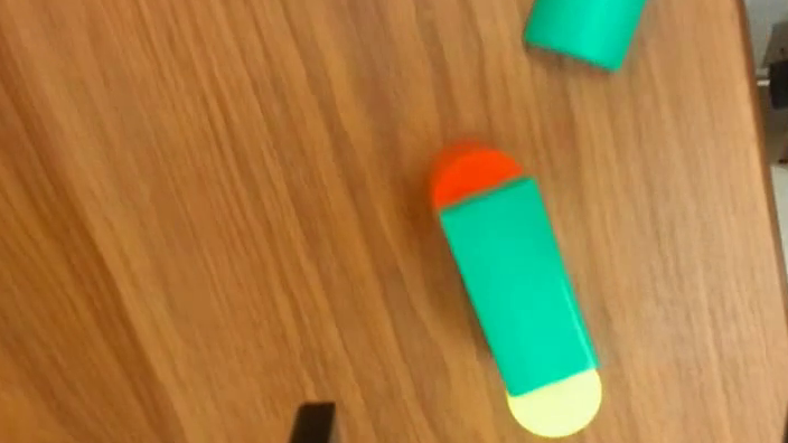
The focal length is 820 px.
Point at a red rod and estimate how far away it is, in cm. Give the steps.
Pixel: (474, 172)
Endpoints: (430, 185), (505, 154)
Apparent span = √((505 - 430)² + (185 - 154)²) = 81 px
True span ≈ 3.2 cm
Depth = focal length × true span / apparent span = 820 × 3.2 / 81 = 32.4 cm
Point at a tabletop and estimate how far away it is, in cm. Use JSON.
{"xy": [269, 213], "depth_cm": 32.6}
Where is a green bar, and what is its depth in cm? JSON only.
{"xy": [521, 286], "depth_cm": 27.6}
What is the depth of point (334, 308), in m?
0.337
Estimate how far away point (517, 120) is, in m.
0.313
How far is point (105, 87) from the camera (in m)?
0.312
